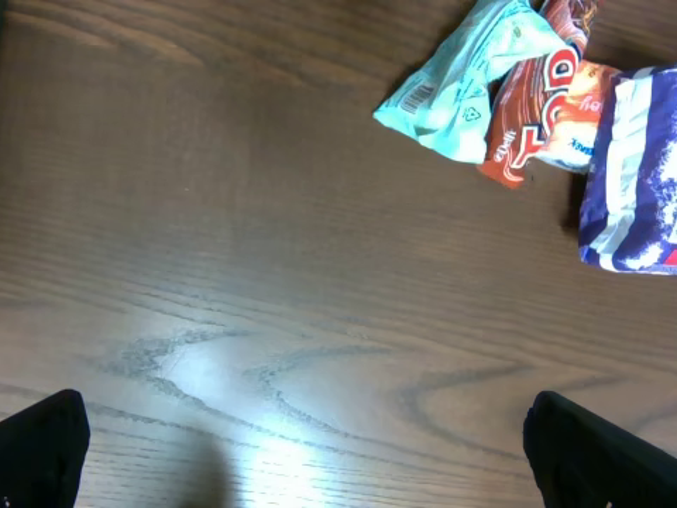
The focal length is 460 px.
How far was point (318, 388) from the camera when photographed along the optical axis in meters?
0.353

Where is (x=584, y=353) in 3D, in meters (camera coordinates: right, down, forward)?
(0.199, 0.081, 0.386)

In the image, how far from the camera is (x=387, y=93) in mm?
341

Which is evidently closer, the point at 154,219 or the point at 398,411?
the point at 154,219

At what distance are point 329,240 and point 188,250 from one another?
104 mm

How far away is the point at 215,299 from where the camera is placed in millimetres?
335

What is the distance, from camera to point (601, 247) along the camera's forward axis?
33.7cm

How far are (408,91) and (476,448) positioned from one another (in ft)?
0.929

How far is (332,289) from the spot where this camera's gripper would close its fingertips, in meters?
0.253

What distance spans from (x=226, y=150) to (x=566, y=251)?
27.5cm

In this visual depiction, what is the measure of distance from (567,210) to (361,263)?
169 millimetres

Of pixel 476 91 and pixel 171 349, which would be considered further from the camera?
pixel 171 349

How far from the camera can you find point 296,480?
0.357 m

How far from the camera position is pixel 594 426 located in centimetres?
7.8

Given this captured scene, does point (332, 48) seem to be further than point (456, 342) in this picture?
No

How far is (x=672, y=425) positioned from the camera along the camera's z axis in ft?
1.327

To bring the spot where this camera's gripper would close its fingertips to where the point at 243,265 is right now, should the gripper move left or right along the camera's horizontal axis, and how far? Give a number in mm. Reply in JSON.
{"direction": "left", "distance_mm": 63}

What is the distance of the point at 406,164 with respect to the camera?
13.70 inches

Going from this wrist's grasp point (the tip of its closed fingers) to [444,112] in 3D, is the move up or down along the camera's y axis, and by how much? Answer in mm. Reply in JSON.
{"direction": "up", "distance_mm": 126}

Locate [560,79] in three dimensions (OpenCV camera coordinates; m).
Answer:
(0.149, -0.118, 0.319)

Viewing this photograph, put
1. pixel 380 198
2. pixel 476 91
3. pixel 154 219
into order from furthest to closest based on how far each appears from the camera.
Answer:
1. pixel 380 198
2. pixel 154 219
3. pixel 476 91

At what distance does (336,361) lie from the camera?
1.160 feet

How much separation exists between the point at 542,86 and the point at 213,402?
32.7 centimetres

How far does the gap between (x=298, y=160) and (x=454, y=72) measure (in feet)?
0.393

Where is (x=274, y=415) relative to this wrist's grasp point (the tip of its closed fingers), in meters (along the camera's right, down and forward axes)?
(-0.042, 0.091, 0.255)

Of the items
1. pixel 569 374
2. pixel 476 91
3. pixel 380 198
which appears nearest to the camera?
pixel 476 91

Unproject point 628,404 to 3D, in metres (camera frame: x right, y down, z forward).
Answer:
(0.240, 0.125, 0.397)
